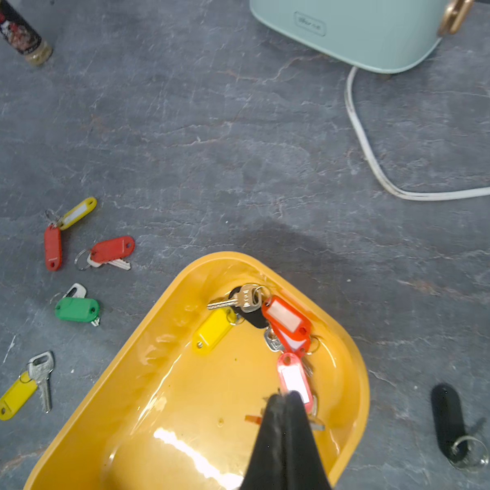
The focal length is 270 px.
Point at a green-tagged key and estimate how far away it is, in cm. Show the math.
Position in the image: (76, 309)
Opposite edges: (59, 299), (100, 307)
Span in pixels = sqrt((100 - 59)**2 + (307 - 299)**2) = 42 px
Physical span ~ 4.6 cm
Distance = focal length * physical span / span in pixels = 270 * 4.6 / 42 = 29.6 cm
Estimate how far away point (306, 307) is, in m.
0.20
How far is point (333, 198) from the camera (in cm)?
28.4
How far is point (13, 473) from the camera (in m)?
0.26
